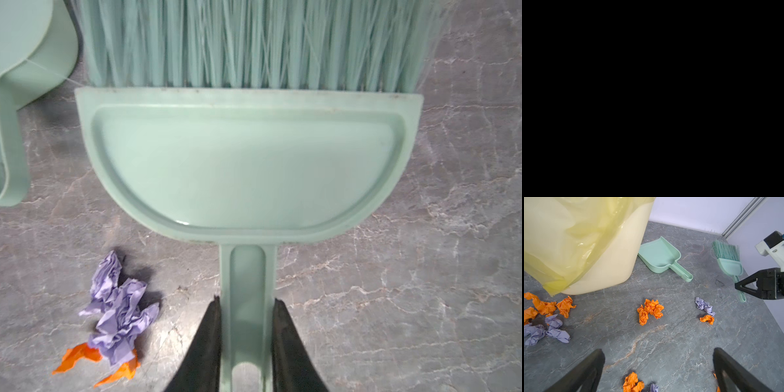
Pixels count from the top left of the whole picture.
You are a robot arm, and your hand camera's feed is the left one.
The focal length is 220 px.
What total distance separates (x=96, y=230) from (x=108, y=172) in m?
0.120

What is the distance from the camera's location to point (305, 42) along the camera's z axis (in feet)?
0.258

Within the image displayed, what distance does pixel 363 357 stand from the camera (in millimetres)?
174

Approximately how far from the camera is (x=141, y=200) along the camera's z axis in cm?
8.3

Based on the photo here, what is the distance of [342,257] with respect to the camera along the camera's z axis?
0.172m

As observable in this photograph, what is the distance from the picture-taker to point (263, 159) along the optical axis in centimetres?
8.2

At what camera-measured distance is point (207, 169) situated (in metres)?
0.081

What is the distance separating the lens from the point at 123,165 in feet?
0.261

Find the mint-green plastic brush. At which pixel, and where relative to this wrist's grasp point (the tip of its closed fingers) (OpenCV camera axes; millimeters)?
(246, 162), offset (3, -59, -14)

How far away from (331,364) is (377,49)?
7.55 inches

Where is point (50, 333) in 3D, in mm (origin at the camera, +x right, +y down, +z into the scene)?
(-170, 103, 168)

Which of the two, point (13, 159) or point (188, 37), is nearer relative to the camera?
point (188, 37)

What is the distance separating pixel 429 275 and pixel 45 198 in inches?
11.95

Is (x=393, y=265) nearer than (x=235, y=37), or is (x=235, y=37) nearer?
(x=235, y=37)

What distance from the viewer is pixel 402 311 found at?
174mm

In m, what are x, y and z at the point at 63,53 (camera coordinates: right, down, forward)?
(-0.148, -0.100, 0.150)

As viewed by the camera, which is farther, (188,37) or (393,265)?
(393,265)

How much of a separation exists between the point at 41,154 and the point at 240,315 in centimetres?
20.1
